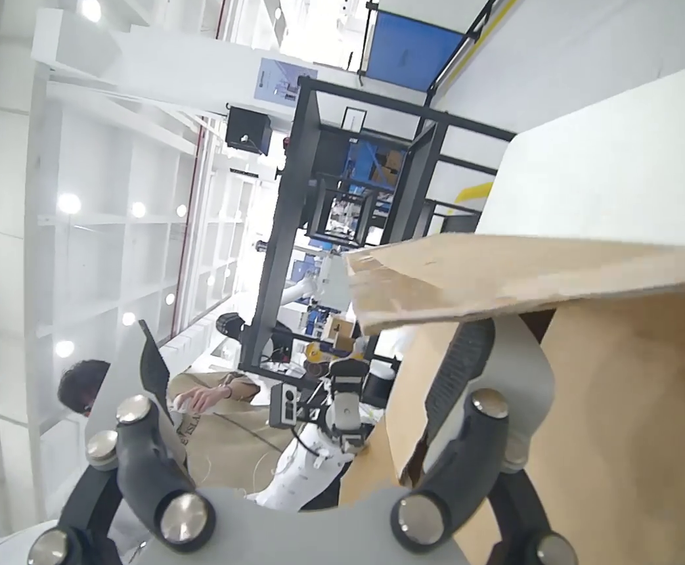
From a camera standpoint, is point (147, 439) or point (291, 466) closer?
point (147, 439)

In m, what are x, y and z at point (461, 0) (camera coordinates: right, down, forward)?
(0.988, -2.338, 2.641)

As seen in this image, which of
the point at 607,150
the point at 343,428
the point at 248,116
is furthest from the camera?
the point at 248,116

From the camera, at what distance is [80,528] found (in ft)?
0.200

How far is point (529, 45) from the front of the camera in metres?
1.986

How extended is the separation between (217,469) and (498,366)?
109.4cm

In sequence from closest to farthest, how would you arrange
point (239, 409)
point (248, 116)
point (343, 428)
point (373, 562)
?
1. point (373, 562)
2. point (343, 428)
3. point (239, 409)
4. point (248, 116)

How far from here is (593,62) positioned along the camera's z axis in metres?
1.359

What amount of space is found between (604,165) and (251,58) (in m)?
4.344

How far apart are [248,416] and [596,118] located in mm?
1136

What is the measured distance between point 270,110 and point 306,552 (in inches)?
175.99

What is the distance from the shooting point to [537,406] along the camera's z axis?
0.079 m

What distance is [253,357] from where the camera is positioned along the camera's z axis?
2.911ft

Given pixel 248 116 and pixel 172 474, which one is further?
pixel 248 116

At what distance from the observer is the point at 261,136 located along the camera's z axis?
12.571 ft

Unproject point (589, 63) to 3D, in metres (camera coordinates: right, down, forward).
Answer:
(1.065, -0.940, 1.383)

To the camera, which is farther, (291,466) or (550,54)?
(550,54)

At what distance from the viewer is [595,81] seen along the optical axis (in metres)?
1.328

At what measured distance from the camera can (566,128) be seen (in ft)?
1.506

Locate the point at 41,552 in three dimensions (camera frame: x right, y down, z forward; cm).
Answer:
(-6.1, 5.5, 5.3)

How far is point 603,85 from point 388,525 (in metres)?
1.790

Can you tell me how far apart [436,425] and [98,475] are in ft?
0.284

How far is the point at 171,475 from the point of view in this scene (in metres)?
0.064
